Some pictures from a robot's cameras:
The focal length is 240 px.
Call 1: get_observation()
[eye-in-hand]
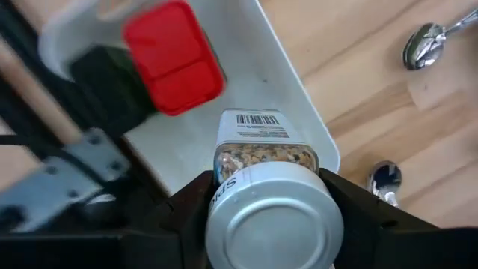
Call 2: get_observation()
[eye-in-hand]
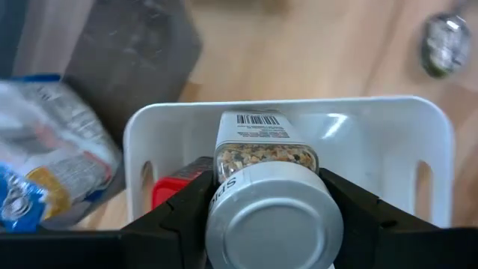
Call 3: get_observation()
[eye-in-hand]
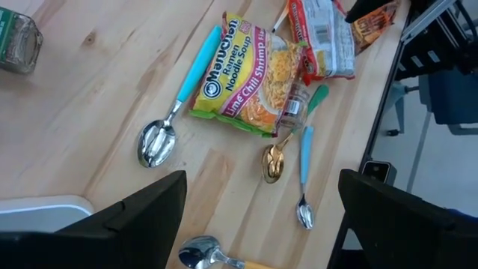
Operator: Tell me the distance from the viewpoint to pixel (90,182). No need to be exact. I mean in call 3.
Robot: Estimated at 25 cm.
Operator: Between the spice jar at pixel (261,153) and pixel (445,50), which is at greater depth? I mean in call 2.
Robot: Farther: pixel (445,50)
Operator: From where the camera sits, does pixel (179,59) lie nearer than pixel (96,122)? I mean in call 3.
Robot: No.
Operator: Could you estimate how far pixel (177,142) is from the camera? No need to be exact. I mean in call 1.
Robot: It's about 25 cm away.
